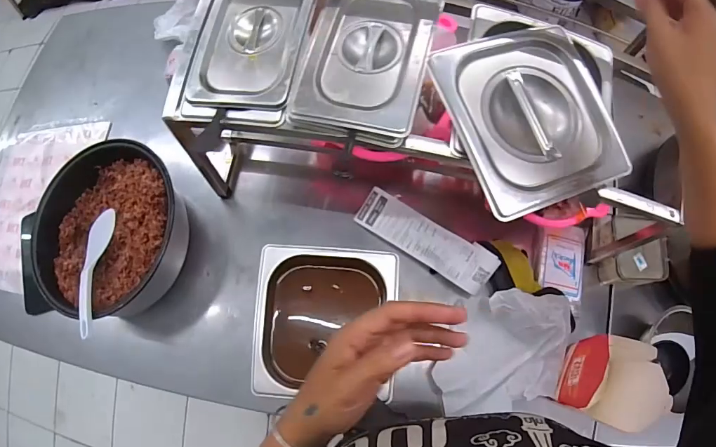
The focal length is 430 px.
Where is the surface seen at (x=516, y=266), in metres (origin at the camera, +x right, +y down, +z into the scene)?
(0.222, 0.056, 0.574)

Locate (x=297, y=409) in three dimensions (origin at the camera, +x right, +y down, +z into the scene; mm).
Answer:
(-49, 141, 308)

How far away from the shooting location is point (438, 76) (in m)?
0.39

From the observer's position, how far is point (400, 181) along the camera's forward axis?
0.72 m

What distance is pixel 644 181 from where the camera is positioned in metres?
0.63

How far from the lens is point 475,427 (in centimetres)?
28.9

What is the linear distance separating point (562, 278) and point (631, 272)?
4.33 inches

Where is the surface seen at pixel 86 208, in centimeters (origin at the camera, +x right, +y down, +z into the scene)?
(-41.4, -4.3, 56.4)

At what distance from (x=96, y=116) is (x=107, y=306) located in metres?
0.40

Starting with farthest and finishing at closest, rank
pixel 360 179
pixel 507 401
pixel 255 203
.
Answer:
pixel 360 179 → pixel 255 203 → pixel 507 401

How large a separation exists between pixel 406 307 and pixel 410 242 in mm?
287

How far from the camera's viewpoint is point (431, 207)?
0.72 metres

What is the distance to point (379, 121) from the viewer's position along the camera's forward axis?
1.253 ft

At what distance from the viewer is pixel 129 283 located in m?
0.49

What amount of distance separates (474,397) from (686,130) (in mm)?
433

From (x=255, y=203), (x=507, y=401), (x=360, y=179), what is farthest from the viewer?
(x=360, y=179)

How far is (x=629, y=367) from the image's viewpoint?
0.48 meters

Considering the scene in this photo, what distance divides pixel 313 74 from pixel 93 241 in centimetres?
39.8

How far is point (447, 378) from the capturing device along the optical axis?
0.53 meters

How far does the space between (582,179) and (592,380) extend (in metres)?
0.24

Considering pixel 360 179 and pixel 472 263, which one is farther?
pixel 360 179
